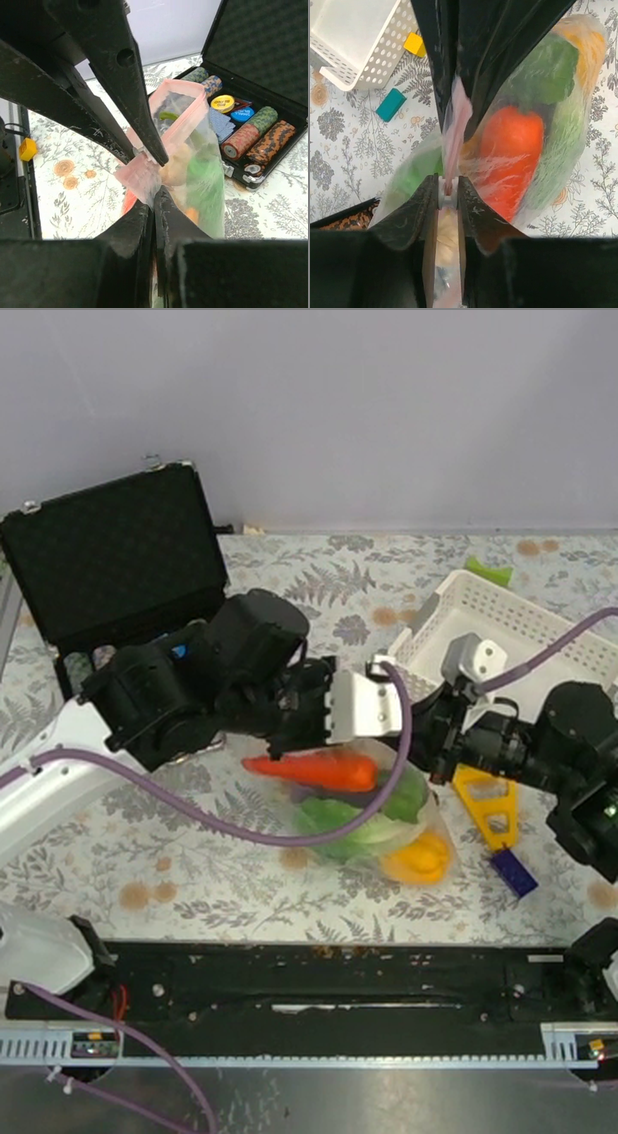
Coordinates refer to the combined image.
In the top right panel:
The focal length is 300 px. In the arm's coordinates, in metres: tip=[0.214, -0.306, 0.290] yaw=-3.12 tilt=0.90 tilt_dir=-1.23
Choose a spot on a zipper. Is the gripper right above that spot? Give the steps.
Zipper: pixel (453, 132)
Going straight down, the gripper lands at: (524, 153)
Gap right in the picture ≈ 0.014 m (measured parallel to the ground, though from here the point appears left of the landing spot)
Gap up in the picture ≈ 0.026 m
Picture right, in the arm's axes = (cos(yaw), sin(yaw)) = (cos(-3.12), sin(-3.12)) = (-1.000, -0.022)
Picture up, in the arm's axes = (-sin(yaw), cos(yaw)) = (0.022, -1.000)
Move = gap right * picture right + gap up * picture up = 0.014 * (-1.000, -0.022) + 0.026 * (0.022, -1.000) = (-0.013, -0.026) m
Target = tip + move = (0.214, -0.306) + (-0.013, -0.026) = (0.201, -0.332) m
Distance to move = sqrt((-0.013)^2 + (-0.026)^2) = 0.029 m
Lined up (within 0.02 m)? 0.029 >= 0.02, so no
